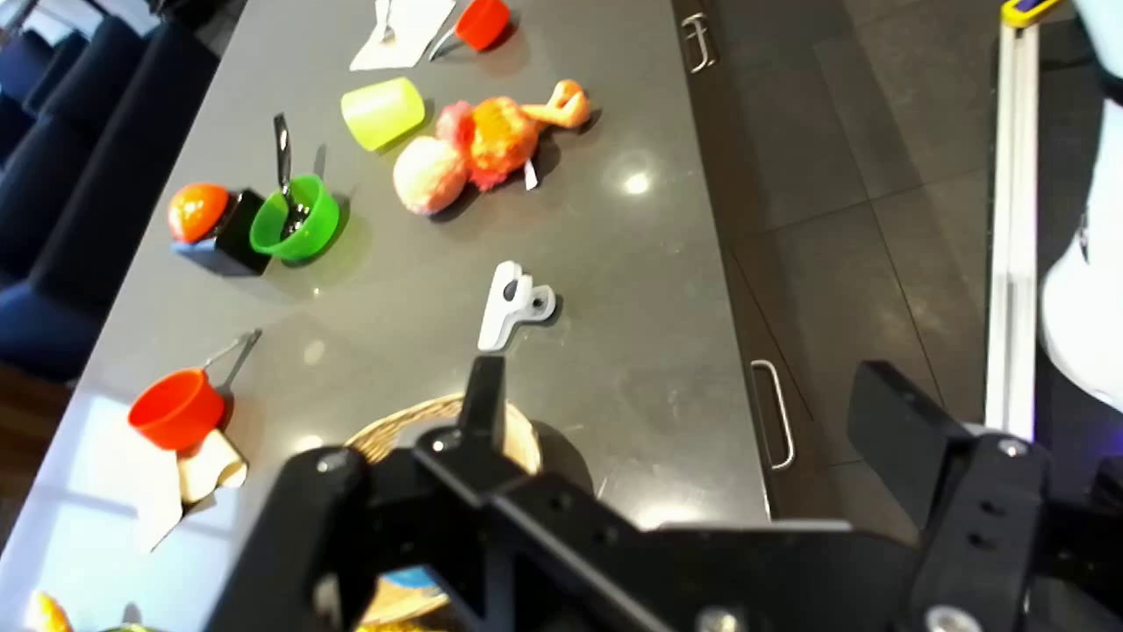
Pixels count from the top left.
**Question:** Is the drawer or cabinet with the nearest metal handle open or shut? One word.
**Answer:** Shut

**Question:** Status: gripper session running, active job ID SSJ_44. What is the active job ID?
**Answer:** The active job ID is SSJ_44.

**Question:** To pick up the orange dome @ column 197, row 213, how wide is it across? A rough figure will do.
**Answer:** It measures about 0.08 meters.

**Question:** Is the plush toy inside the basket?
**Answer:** No, the plush toy is lying on the countertop.

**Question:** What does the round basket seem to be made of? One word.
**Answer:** Wicker

